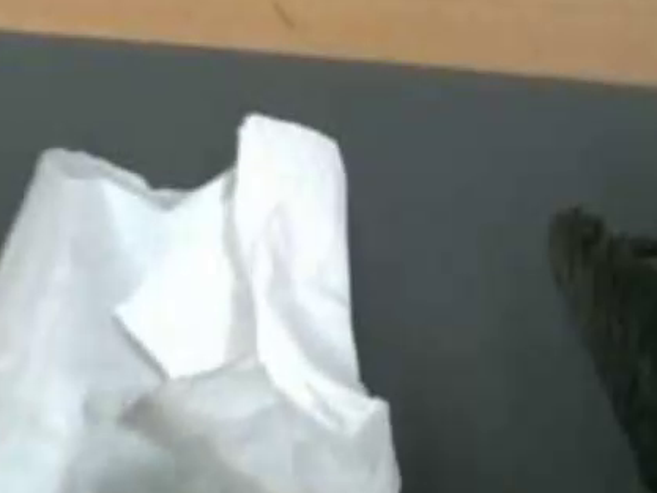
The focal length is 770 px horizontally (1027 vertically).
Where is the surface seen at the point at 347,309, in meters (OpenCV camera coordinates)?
(0.003, 0.009, 0.155)

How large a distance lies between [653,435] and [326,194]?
7.8 cm

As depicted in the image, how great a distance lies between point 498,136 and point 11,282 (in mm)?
136

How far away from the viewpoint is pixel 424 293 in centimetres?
19.0

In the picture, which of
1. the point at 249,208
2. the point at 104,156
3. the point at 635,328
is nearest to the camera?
the point at 635,328

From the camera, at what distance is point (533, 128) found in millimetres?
228

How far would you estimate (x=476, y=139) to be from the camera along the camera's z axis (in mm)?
223

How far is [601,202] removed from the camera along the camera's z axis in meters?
0.214

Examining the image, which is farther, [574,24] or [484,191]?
[574,24]

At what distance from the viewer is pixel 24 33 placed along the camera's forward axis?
23.1 centimetres

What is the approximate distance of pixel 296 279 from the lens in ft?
0.504

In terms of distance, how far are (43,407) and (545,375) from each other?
0.357ft

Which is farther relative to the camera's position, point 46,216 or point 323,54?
point 323,54

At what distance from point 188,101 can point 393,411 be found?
93mm

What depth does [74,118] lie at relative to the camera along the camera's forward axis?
8.30 inches

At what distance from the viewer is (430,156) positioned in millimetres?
217

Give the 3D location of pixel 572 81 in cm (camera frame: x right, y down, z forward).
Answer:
(7.0, -3.7, 24.2)
